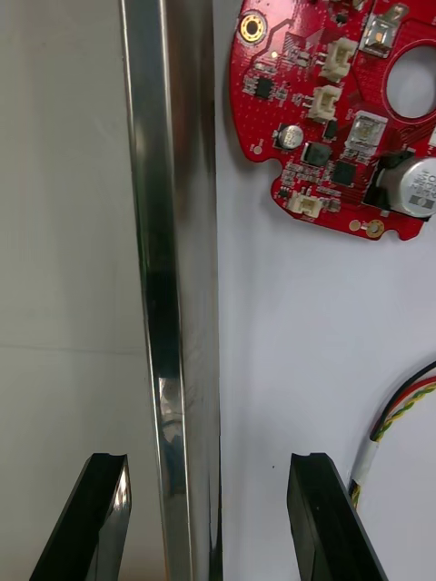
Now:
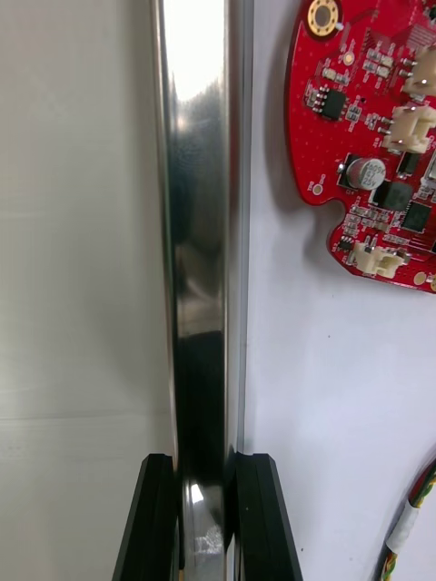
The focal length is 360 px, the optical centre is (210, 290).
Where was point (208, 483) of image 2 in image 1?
moved
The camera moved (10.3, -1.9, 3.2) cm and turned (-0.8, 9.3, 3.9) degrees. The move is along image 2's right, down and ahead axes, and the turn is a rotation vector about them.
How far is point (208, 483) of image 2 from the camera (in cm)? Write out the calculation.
Match in image 1: it moved, so can't triangulate
Estimated depth ≈ 8.2 cm
